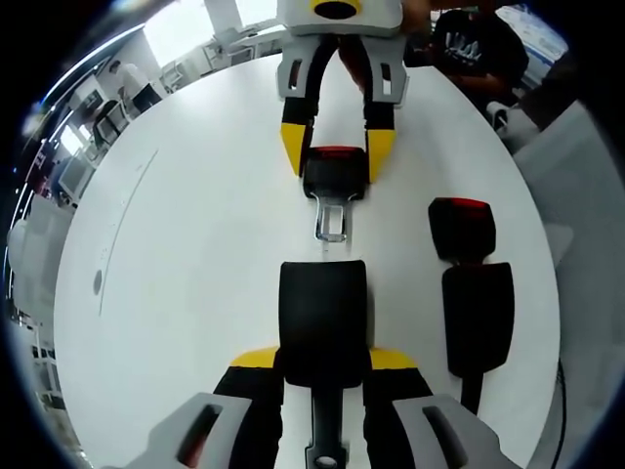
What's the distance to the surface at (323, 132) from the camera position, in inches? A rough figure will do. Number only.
8
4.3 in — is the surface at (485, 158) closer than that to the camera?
No.
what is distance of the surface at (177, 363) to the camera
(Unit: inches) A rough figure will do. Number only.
5
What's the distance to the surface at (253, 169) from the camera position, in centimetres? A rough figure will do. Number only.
19
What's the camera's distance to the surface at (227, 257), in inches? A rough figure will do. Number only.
6
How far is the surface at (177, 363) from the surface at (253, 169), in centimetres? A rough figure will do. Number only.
20
